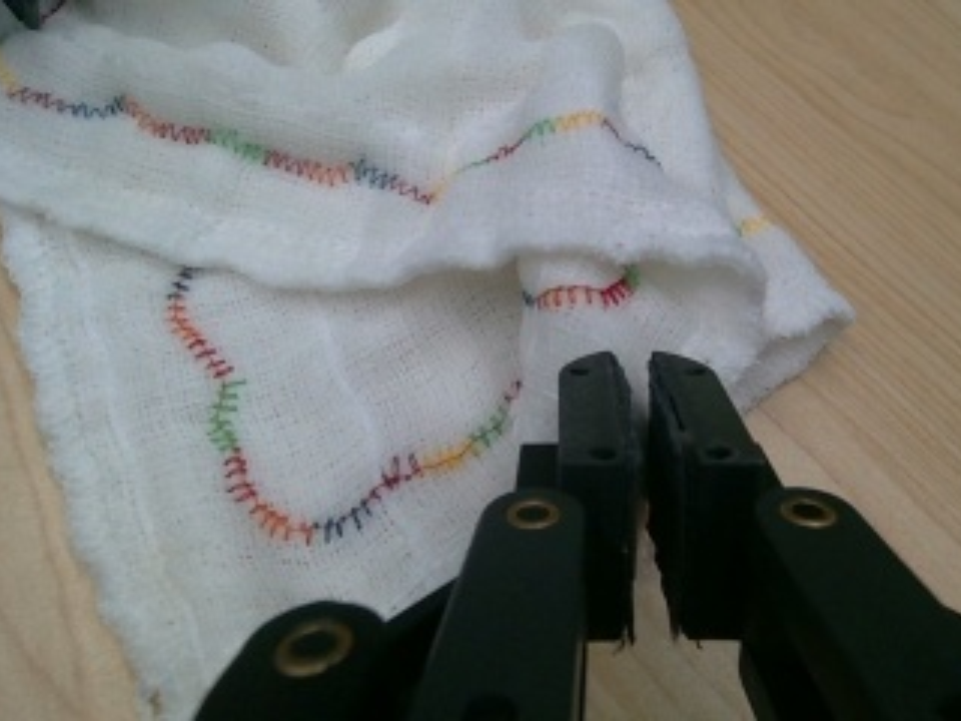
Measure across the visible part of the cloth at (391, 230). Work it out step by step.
Real span ≈ 14.9 cm
Edge pixels: (34, 371), (702, 108)
Span in pixels = √((702 - 34)² + (371 - 108)²) = 718 px
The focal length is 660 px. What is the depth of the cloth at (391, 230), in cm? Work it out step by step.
Depth = focal length · real span / span in pixels = 660 · 14.9 / 718 = 13.7 cm
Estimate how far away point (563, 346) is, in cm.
10.6
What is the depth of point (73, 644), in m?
0.105
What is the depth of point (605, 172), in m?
0.119
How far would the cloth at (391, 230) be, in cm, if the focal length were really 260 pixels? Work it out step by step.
Depth = focal length · real span / span in pixels = 260 · 14.9 / 718 = 5.4 cm
